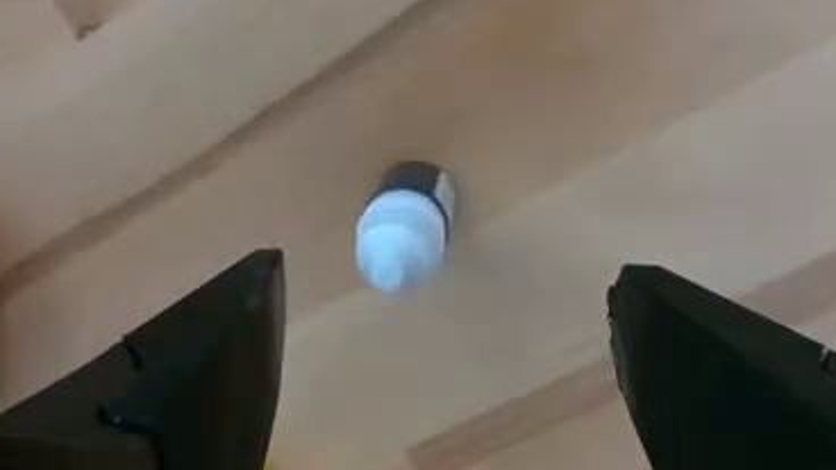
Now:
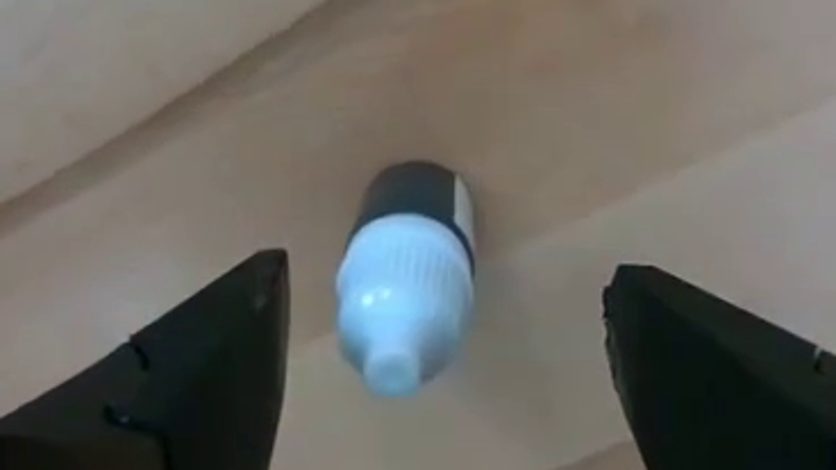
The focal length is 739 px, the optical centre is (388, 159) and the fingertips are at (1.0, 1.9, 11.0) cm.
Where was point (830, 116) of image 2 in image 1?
[711, 115]
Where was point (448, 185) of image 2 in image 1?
[434, 175]
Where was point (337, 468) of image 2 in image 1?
[361, 392]
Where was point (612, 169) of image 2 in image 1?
[556, 157]
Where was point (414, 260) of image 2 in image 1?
[404, 214]
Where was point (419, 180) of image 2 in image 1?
[411, 172]
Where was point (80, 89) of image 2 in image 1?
[178, 119]
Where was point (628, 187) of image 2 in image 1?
[569, 170]
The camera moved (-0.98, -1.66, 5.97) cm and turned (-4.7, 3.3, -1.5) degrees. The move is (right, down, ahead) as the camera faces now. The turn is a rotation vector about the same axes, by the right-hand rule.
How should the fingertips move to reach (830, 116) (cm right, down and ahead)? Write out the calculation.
Same point in image 1: (711, 115)
Lens distortion: small
With the camera's turn undone = (711, 115) rotated by (4.7, -3.3, 1.5) degrees = (666, 63)
Disparity in x = 666 - 830 = -164 px
Pixels from centre = 666 - 388 = 278 px
Depth = (focal length * move right - pixels from centre * move ahead) / disparity = (739 * (-0.98) - 278 * 5.97) / (-164) = (-724.22 - 1659.66) / (-164) = -2383.88 / (-164) = 14.5 cm
Right of the camera = (x - centre x) * depth / focal length = (830 - 388) * 14.5 / 739 = 8.7 cm
Down from the camera = (y - centre y) * depth / focal length = (116 - 159) * 14.5 / 739 = -0.8 cm
From the fingertips = (right, down, depth) - fingertips = (8.7, -0.8, 14.5) - (1.0, 1.9, 11.0) = (7.7, -2.7, 3.5) cm
Would closing now pinch that exact spot? no
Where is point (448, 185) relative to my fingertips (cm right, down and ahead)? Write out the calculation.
Same point in image 1: (434, 175)
Lens distortion: small
With the camera's turn undone = (434, 175) rotated by (4.7, -3.3, 1.5) degrees = (392, 115)
Disparity in y = 115 - 185 = -70 px
Pixels from centre = 115 - 159 = -44 px
Depth = (focal length * move down - pixels from centre * move ahead) / disparity = (739 * (-1.66) - (-44) * 5.97) / (-70) = (-1226.74 - (-262.68)) / (-70) = -964.06 / (-70) = 13.8 cm
Right of the camera = (x - centre x) * depth / focal length = (448 - 388) * 13.8 / 739 = 1.1 cm
Down from the camera = (y - centre y) * depth / focal length = (185 - 159) * 13.8 / 739 = 0.5 cm
From the fingertips = (right, down, depth) - fingertips = (1.1, 0.5, 13.8) - (1.0, 1.9, 11.0) = (0.1, -1.4, 2.8) cm
Would closing now pinch that exact spot? no
